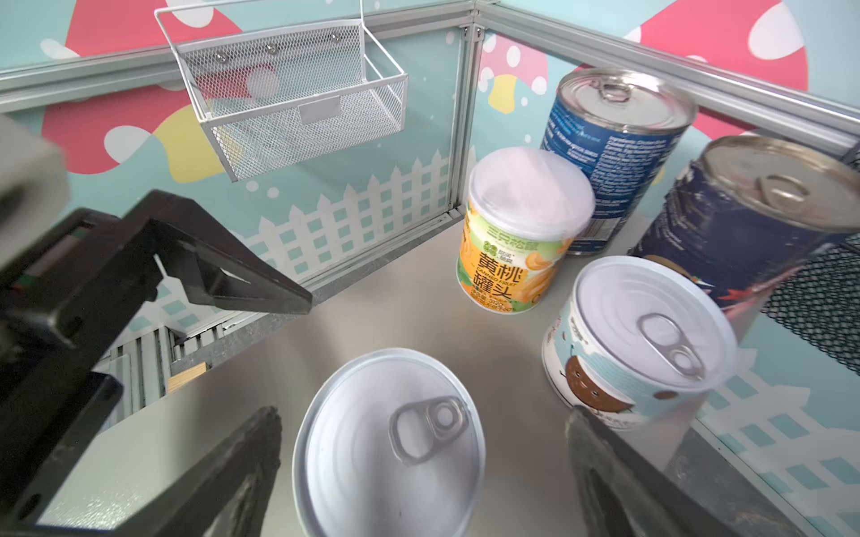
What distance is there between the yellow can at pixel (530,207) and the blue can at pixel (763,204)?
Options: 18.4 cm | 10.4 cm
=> 10.4 cm
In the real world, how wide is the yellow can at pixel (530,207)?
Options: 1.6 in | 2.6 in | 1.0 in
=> 2.6 in
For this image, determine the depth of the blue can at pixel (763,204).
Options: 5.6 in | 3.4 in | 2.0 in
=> 5.6 in
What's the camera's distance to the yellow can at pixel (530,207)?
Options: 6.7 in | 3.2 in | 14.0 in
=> 6.7 in
